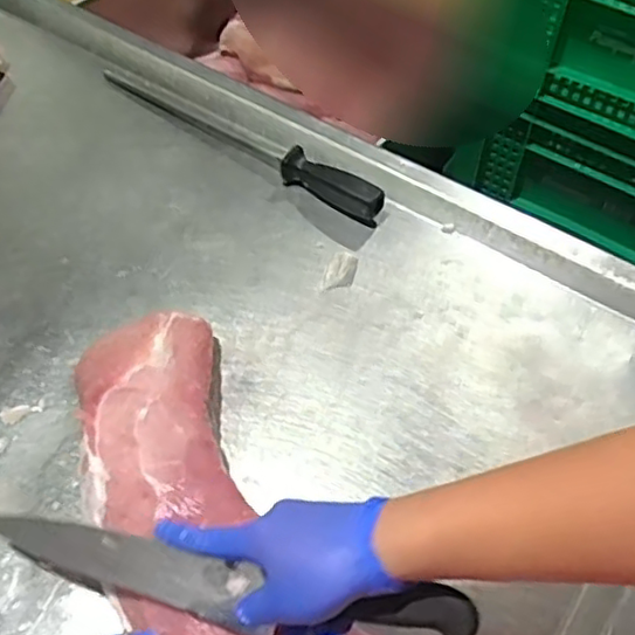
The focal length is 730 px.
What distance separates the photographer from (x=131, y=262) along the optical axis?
0.761 metres

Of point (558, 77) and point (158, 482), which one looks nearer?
point (158, 482)

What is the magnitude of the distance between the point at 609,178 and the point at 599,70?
0.167m

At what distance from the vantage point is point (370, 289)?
2.431ft

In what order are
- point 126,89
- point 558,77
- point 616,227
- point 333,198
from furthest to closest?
point 616,227, point 558,77, point 126,89, point 333,198

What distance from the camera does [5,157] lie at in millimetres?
862

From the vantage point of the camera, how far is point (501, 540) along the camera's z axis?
38.4 centimetres

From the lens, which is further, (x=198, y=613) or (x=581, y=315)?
(x=581, y=315)

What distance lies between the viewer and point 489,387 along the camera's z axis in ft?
2.192

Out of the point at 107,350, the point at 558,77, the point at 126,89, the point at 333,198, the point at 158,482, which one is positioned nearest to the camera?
the point at 158,482

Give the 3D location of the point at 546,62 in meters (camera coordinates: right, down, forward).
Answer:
(0.325, -0.361, 1.037)

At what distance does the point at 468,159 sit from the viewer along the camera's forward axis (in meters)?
1.242

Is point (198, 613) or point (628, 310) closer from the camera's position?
point (198, 613)

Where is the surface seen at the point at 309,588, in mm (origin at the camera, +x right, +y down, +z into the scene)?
(-5, 160, 430)

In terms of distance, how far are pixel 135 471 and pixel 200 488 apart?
54 millimetres

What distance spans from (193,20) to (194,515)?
1405mm

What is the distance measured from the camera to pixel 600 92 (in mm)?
1019

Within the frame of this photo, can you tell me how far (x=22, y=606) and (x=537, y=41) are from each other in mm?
945

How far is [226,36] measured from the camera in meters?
1.631

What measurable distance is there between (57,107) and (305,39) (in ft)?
2.500

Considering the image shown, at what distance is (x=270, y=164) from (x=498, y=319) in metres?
0.314

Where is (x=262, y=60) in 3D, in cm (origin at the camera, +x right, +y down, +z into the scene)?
(-12.0, -56.3, 161.2)

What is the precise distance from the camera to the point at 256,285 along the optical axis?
2.437 feet
